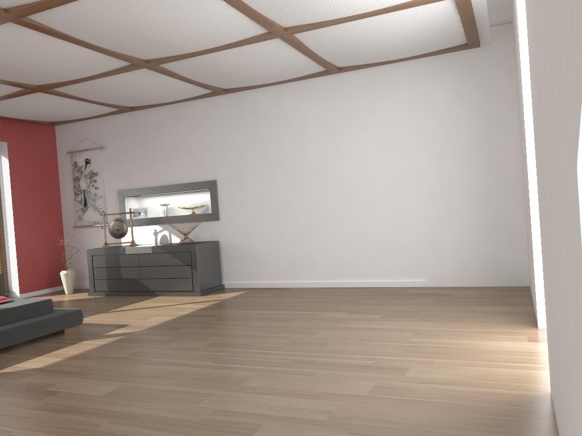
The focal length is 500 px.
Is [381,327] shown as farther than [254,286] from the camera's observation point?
No

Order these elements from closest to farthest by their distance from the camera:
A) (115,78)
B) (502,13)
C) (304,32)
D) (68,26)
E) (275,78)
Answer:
1. (68,26)
2. (304,32)
3. (502,13)
4. (115,78)
5. (275,78)

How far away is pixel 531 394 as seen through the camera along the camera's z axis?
230cm

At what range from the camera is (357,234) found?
5654 mm

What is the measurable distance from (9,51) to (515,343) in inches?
168

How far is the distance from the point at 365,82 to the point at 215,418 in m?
4.21

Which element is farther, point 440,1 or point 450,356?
point 440,1

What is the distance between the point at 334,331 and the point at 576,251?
2887 millimetres

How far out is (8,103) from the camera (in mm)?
5681

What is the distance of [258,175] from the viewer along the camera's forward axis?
20.1 feet

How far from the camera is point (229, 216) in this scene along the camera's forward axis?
631 centimetres

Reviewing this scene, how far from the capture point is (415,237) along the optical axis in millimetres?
5397

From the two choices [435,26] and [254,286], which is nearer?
[435,26]

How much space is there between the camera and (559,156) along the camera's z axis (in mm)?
1186

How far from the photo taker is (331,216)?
577 centimetres

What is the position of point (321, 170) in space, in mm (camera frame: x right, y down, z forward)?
(349, -552, 5791)

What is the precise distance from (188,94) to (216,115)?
1.74 feet

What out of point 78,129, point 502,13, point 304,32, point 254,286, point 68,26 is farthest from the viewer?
point 78,129

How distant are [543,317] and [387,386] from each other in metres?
1.49

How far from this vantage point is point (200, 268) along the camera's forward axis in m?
5.92

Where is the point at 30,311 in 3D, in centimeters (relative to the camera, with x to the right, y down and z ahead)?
(-215, 78, 416)

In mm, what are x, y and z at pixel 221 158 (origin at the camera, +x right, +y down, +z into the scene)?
(-873, -752, 6318)

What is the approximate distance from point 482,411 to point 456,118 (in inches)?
144
